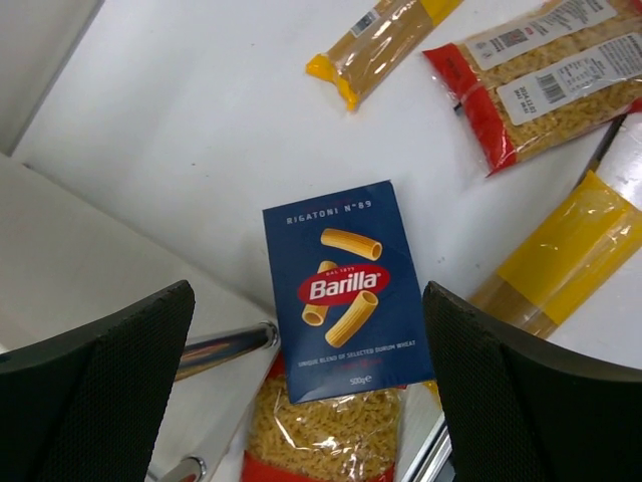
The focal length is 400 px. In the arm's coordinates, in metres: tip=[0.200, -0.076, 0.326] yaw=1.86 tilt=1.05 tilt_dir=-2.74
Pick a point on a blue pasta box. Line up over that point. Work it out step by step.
Blue pasta box: at (344, 276)
Where the gripper would land: (364, 299)
Gap right in the image ≈ -0.019 m
Gap up in the image ≈ 0.021 m
Image right, in the arm's axes = (cos(yaw), sin(yaw)) = (cos(1.86), sin(1.86)) = (-0.285, 0.958)
Image up, in the arm's axes = (-sin(yaw), cos(yaw)) = (-0.958, -0.285)
Move = gap right · image right + gap up · image up = -0.019 · (-0.285, 0.958) + 0.021 · (-0.958, -0.285) = (-0.015, -0.024) m
New position = tip + move = (0.200, -0.076) + (-0.015, -0.024) = (0.185, -0.100) m
Distance to move = √((-0.015)² + (-0.024)²) = 0.028 m
Lined up already (within 0.02 m)? 0.028 ≥ 0.02, so no
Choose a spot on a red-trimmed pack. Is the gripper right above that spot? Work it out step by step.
Red-trimmed pack: at (536, 80)
Where the gripper would land: (364, 299)
Gap right in the image ≈ 0.177 m
Gap up in the image ≈ 0.223 m
Image right, in the arm's axes = (cos(yaw), sin(yaw)) = (cos(1.86), sin(1.86)) = (-0.285, 0.958)
Image up, in the arm's axes = (-sin(yaw), cos(yaw)) = (-0.958, -0.285)
Move = gap right · image right + gap up · image up = 0.177 · (-0.285, 0.958) + 0.223 · (-0.958, -0.285) = (-0.264, 0.106) m
New position = tip + move = (0.200, -0.076) + (-0.264, 0.106) = (-0.064, 0.030) m
Distance to move = √((-0.264)² + 0.106²) = 0.284 m
Lined up (within 0.02 m)? 0.284 ≥ 0.02, so no
